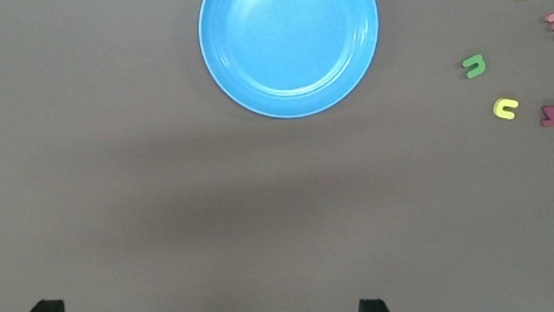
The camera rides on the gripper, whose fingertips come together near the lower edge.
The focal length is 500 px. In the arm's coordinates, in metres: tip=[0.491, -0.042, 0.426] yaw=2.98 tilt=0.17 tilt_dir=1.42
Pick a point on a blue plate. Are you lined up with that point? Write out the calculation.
Blue plate: at (287, 26)
Where the gripper would land: (234, 84)
Offset right in the picture ~ 0.061 m
Offset up in the picture ~ 0.063 m
Picture right, in the arm's axes = (cos(yaw), sin(yaw)) = (cos(2.98), sin(2.98)) = (-0.987, 0.161)
Picture up, in the arm's axes = (-sin(yaw), cos(yaw)) = (-0.161, -0.987)
Move = offset right * picture right + offset up * picture up = 0.061 * (-0.987, 0.161) + 0.063 * (-0.161, -0.987) = (-0.070, -0.052) m
Target = tip + move = (0.491, -0.042) + (-0.070, -0.052) = (0.421, -0.094) m
Length of the move = sqrt((-0.070)**2 + (-0.052)**2) = 0.087 m
Lined up (within 0.02 m)? 0.087 >= 0.02, so no
